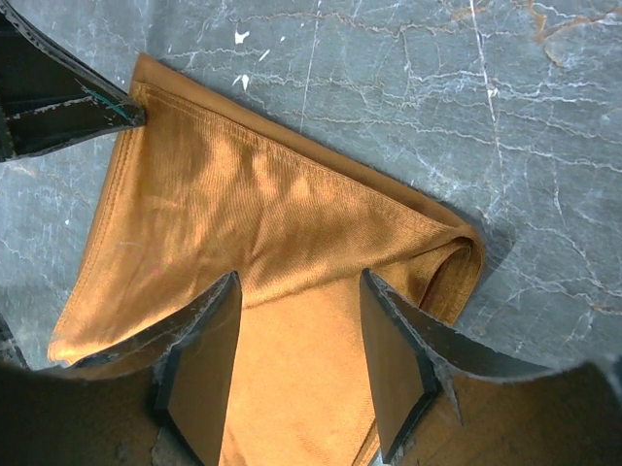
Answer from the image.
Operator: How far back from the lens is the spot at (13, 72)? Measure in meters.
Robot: 0.204 meters
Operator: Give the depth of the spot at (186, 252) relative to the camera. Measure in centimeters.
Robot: 24.8 centimeters
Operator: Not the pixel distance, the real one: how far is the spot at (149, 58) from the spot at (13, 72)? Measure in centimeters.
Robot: 8.1 centimeters
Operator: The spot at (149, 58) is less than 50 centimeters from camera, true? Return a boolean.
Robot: true
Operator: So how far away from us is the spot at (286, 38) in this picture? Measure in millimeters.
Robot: 207 millimeters
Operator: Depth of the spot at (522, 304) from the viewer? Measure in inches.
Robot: 5.7 inches
